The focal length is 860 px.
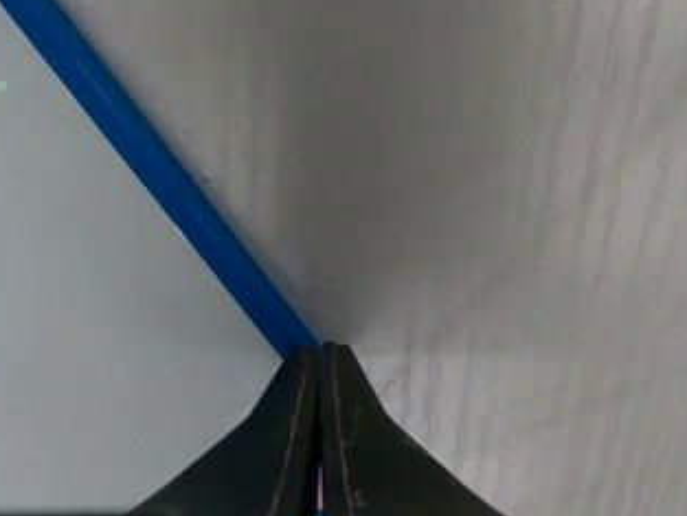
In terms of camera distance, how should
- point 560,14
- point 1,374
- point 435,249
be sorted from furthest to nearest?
1. point 1,374
2. point 435,249
3. point 560,14

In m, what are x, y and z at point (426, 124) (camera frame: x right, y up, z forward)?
(0.013, 0.021, 0.133)

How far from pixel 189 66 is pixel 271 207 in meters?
0.026

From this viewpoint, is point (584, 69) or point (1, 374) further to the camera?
point (1, 374)

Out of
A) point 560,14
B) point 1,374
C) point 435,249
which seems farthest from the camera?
point 1,374

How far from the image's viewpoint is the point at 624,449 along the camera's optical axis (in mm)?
160

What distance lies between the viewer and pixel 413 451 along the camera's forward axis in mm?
97

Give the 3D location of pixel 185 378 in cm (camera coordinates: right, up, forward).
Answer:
(-3.0, -2.3, 16.1)

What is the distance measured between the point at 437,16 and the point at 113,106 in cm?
5.2

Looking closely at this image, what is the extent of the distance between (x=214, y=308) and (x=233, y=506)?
7.5 cm

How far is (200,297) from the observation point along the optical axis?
0.152 metres

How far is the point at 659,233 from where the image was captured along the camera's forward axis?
0.453ft

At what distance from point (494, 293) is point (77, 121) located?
0.075 m

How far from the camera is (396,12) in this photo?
12.5 centimetres

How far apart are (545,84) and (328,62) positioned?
3.3 centimetres

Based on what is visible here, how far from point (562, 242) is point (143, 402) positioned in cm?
8.4

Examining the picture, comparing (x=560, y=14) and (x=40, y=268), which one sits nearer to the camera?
(x=560, y=14)

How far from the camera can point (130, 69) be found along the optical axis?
133 millimetres

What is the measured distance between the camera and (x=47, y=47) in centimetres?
13.1

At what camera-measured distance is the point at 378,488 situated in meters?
0.086

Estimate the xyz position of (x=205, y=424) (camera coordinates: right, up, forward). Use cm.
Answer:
(-2.7, -3.3, 16.6)

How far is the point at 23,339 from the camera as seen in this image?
0.526 feet

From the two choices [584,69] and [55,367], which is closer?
[584,69]
